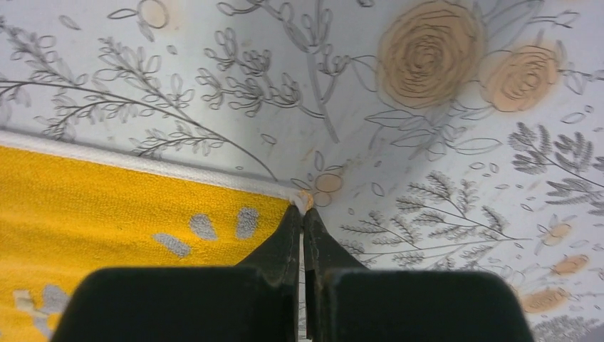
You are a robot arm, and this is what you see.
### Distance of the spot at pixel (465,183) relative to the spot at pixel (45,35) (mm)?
178 millimetres

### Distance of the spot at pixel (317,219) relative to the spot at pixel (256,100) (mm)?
51 millimetres

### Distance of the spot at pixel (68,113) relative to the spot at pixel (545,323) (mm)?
326 millimetres

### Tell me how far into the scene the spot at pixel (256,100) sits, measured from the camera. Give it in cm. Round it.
12 centimetres

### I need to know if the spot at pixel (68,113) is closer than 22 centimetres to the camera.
yes

